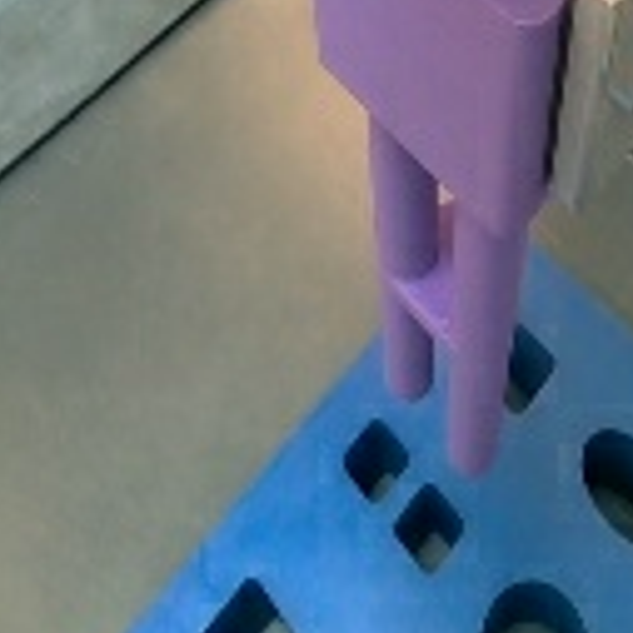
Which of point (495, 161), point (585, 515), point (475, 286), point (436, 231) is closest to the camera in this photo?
point (495, 161)

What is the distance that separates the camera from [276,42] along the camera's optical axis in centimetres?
53.2

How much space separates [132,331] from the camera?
463 millimetres

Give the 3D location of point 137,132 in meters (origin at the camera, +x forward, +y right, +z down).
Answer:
(0.523, -0.116, -0.092)

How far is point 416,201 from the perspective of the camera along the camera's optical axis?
178 mm

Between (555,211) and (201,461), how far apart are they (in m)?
0.222

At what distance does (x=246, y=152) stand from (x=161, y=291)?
0.086 metres

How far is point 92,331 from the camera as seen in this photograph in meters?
0.467

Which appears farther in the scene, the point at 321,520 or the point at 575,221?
the point at 575,221

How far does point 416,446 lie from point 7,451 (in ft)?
0.756

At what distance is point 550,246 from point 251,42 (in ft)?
0.773

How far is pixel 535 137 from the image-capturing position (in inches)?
4.84

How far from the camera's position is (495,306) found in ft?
0.560

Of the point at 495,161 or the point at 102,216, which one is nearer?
the point at 495,161

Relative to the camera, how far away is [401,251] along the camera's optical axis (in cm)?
19.1

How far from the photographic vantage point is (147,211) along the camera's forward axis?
0.495m

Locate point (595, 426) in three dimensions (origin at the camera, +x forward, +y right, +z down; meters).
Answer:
(0.335, 0.123, 0.037)

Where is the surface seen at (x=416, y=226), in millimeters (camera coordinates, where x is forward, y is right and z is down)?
(184, 24, -16)

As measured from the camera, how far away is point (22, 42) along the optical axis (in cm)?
52.5

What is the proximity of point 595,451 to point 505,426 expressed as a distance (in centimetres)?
4.4

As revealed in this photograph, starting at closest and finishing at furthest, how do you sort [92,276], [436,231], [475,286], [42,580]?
[475,286] < [436,231] < [42,580] < [92,276]

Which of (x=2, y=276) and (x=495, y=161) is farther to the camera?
(x=2, y=276)

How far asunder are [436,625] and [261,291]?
0.189 m
